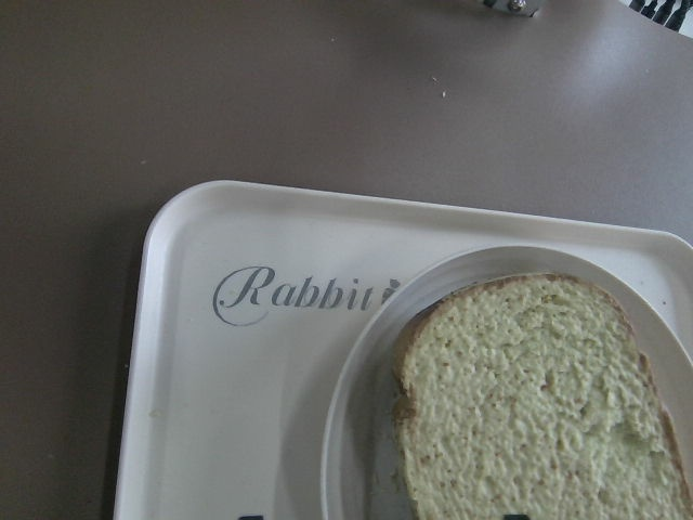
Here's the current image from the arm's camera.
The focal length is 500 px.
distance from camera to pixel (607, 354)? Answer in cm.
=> That's 19.5 cm.
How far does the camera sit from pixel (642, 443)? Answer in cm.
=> 18.7 cm from the camera.
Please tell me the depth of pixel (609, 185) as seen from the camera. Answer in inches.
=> Its depth is about 11.9 in.
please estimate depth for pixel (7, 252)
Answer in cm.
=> Pixel (7, 252) sits about 20.4 cm away.
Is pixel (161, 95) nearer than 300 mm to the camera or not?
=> Yes
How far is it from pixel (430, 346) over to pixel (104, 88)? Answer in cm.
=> 18.6 cm
